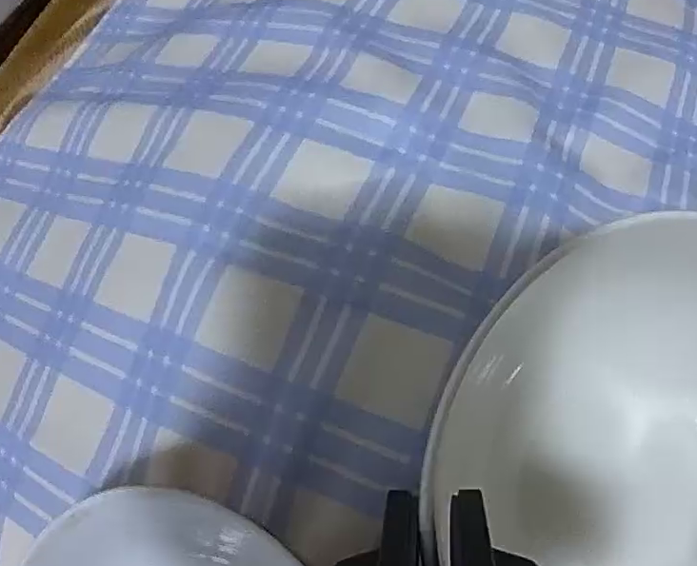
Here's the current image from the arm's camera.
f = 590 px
Need depth of the spot at (598, 11) from the camera.
243 millimeters.

Length of the straight line joining the spot at (221, 416) and the spot at (308, 461)?
32 millimeters.

The spot at (347, 217) — depth?
203 millimeters.

Tell me the distance from the camera to the spot at (221, 416).
180 millimeters.

What's the range from the camera to the spot at (332, 332)?
186 millimeters.

what is distance of the spot at (62, 10) to the camera
355 millimeters.

